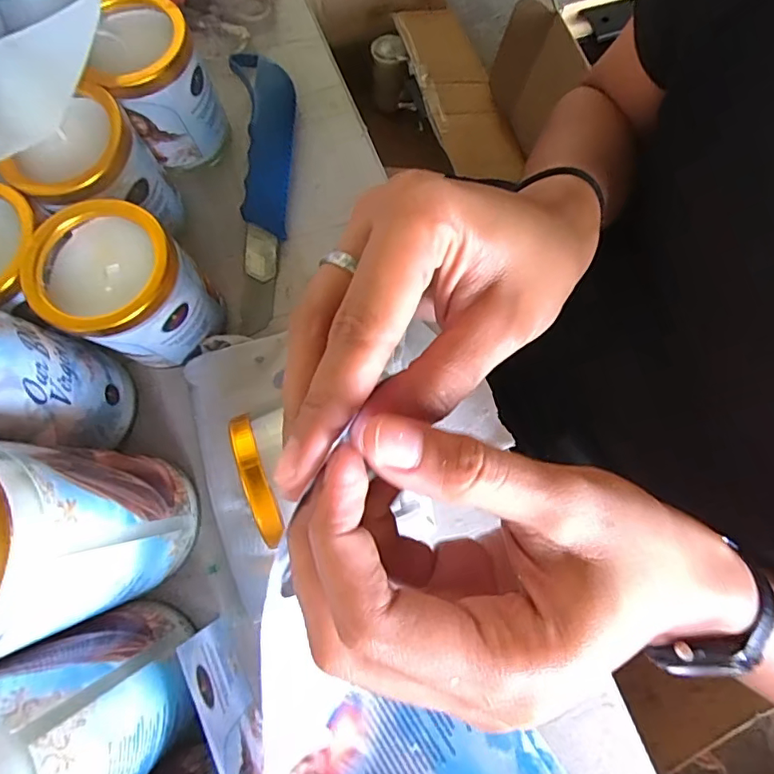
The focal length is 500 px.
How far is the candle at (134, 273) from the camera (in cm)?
25.0
